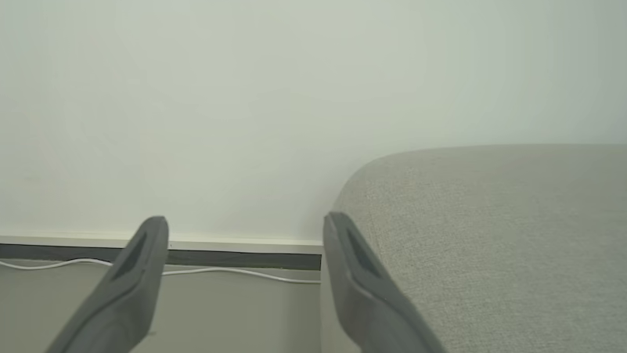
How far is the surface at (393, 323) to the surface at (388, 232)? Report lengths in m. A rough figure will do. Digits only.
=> 0.30
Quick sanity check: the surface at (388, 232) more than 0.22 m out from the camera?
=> yes
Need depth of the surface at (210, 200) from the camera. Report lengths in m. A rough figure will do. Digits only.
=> 0.71
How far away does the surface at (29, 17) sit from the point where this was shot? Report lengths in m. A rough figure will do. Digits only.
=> 0.51
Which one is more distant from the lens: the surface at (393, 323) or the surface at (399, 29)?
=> surface at (399, 29)
